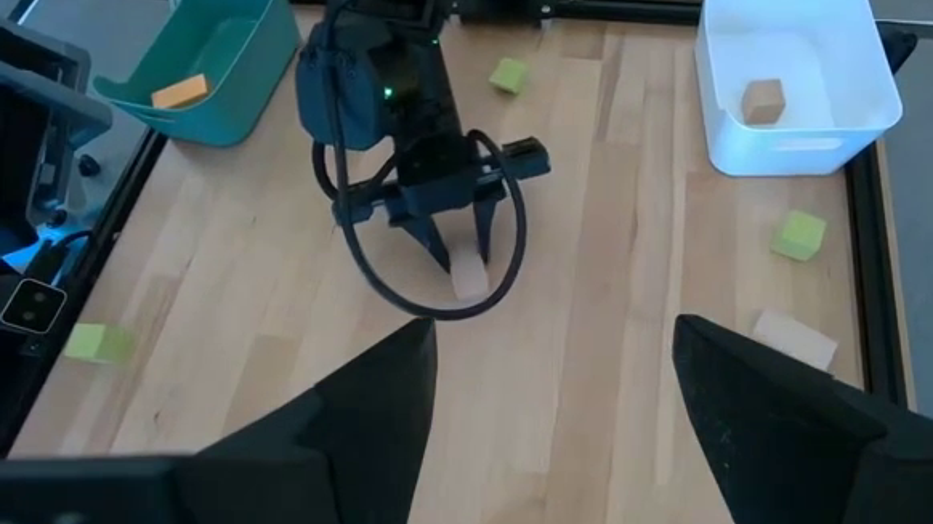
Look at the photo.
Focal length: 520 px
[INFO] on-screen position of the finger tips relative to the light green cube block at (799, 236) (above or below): below
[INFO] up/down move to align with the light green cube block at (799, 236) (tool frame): 0.08 m down
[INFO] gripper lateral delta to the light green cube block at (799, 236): 0.23 m right
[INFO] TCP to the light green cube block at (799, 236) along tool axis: 0.32 m
